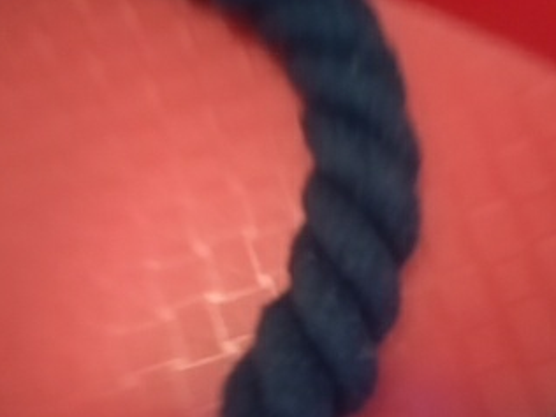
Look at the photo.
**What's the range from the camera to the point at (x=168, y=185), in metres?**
0.109 metres

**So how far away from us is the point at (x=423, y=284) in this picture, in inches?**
4.0 inches

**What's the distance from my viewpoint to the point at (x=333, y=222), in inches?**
3.9 inches

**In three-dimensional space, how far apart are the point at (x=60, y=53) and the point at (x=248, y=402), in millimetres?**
76 millimetres

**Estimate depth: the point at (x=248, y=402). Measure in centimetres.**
9.1 centimetres

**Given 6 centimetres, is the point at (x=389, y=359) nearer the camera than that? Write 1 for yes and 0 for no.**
0

